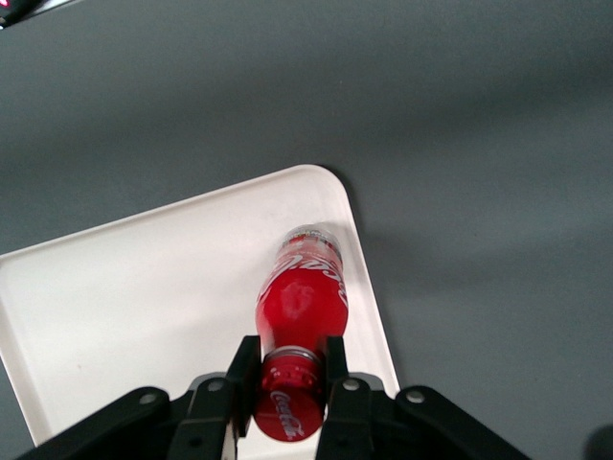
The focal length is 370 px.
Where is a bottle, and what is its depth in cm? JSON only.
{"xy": [301, 309], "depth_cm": 16.3}
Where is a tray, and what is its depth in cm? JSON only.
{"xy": [122, 306], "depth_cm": 34.5}
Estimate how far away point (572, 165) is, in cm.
29.1
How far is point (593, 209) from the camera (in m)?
0.293
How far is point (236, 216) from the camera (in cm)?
32.4
